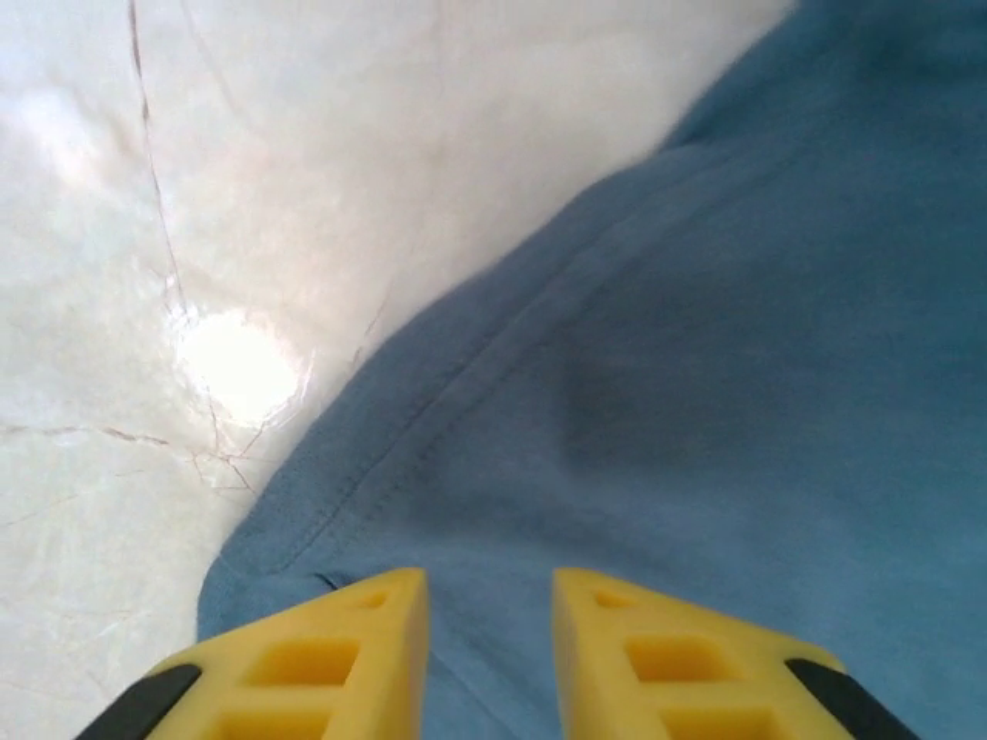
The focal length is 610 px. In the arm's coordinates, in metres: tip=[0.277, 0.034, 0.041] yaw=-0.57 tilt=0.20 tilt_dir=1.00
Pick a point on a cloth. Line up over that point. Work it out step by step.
Cloth: pixel (707, 393)
Where the gripper would land: (488, 529)
Error right in the image ~ 0.039 m
Error up in the image ~ 0.026 m
Image right, in the arm's axes = (cos(yaw), sin(yaw)) = (cos(-0.57), sin(-0.57)) = (0.842, -0.540)
Image up, in the arm's axes = (-sin(yaw), cos(yaw)) = (0.540, 0.842)
Move = error right * image right + error up * image up = 0.039 * (0.842, -0.540) + 0.026 * (0.540, 0.842) = (0.047, 0.001) m
Target = tip + move = (0.277, 0.034) + (0.047, 0.001) = (0.324, 0.035) m
Distance to move = sqrt(0.047**2 + 0.001**2) = 0.047 m
Lined up to begin with (within 0.02 m)? 0.047 >= 0.02, so no
